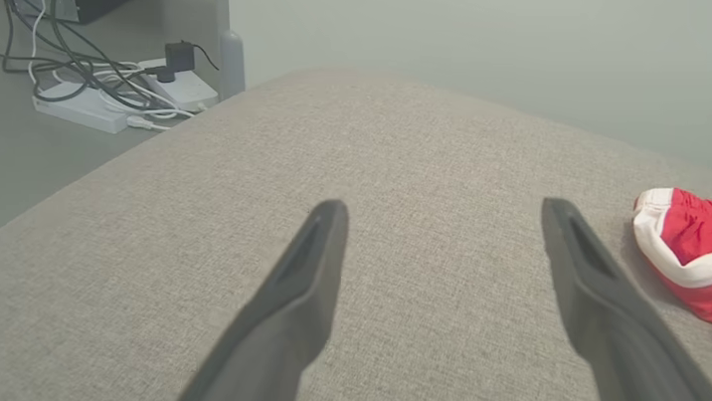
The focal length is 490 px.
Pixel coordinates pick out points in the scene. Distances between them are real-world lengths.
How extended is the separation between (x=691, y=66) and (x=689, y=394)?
70.8 cm

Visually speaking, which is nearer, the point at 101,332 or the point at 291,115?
the point at 101,332

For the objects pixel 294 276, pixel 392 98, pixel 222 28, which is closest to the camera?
pixel 294 276

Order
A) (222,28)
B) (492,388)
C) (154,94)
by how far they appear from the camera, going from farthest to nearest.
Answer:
1. (154,94)
2. (222,28)
3. (492,388)

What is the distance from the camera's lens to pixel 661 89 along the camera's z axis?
627 mm

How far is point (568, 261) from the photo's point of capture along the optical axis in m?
0.082

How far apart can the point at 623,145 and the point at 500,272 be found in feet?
0.784

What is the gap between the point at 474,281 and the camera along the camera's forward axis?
0.263 meters

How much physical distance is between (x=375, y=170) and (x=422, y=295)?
4.41 inches

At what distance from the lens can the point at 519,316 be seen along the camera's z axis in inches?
9.66

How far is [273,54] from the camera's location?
0.887 metres

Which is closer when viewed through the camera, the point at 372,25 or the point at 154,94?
the point at 372,25

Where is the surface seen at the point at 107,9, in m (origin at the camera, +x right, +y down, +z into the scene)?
(-0.747, -0.580, 1.585)

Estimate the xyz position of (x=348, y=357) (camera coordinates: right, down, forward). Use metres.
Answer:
(-0.002, 0.069, 0.231)

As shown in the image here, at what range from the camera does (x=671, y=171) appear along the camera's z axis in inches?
15.15

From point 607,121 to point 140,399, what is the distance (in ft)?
2.235

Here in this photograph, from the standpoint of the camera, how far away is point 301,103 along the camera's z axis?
0.431 metres

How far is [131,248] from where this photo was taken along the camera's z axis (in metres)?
0.287

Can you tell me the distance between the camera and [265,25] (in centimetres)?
86.0

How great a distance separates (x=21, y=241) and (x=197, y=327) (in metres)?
0.126

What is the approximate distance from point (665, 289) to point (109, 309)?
286 mm

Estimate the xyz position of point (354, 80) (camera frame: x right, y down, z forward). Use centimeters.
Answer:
(-0.2, -11.8, 48.9)

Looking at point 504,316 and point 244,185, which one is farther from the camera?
point 244,185
